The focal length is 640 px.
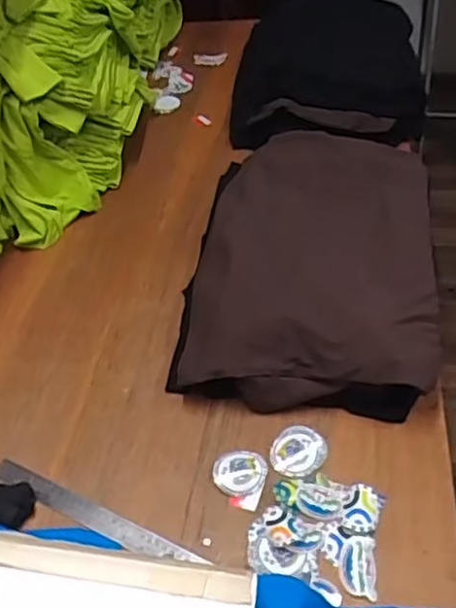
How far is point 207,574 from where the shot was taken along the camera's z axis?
0.556 m

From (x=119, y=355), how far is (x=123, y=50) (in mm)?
648

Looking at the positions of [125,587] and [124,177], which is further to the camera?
[124,177]

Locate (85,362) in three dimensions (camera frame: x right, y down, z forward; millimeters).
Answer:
(-210, 85, 938)

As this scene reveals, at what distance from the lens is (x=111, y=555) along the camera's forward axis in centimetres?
57.4

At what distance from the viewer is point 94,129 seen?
1157 mm

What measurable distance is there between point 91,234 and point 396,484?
2.115 ft

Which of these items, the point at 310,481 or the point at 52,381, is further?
the point at 52,381

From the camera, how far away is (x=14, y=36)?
1.006m

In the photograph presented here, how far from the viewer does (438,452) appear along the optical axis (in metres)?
0.794

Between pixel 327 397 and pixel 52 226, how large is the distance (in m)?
0.566

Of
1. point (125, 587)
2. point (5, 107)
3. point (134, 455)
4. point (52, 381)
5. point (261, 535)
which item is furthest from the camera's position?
point (5, 107)

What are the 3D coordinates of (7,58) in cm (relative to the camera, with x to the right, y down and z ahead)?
(-35.2, -39.1, 98.9)

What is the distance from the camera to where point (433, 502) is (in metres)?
0.757

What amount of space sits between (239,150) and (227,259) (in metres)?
0.377

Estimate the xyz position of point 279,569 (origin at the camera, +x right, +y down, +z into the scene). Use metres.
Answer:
(0.055, 0.288, 0.717)

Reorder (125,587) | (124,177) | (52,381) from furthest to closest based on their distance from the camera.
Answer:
1. (124,177)
2. (52,381)
3. (125,587)

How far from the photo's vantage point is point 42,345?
0.968 metres

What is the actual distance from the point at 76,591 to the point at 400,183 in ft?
2.591

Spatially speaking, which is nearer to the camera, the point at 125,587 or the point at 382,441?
the point at 125,587

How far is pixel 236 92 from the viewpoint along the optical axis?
4.028 feet

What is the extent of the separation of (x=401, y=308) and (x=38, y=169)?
0.651 metres

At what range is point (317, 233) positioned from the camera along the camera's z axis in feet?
3.197
